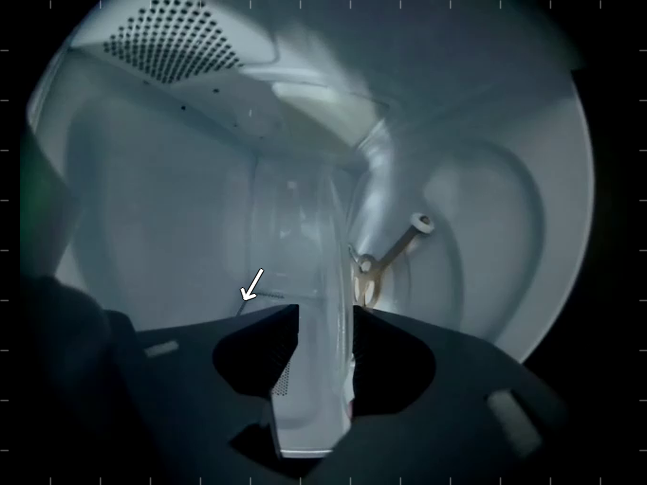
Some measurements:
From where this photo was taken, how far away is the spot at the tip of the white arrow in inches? 11.1
